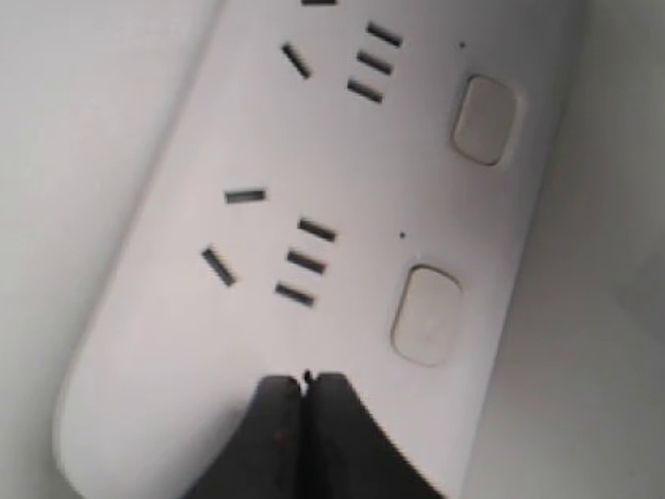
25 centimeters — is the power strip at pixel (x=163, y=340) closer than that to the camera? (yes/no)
Yes.
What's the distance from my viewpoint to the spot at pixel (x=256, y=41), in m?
0.150 meters.
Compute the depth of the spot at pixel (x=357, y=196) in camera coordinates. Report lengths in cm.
14.7 centimeters.
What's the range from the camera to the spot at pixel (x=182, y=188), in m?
0.140 meters.
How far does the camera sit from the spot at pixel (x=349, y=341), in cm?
13.9 centimeters.
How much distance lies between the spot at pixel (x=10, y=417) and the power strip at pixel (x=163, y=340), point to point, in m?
0.035 meters.
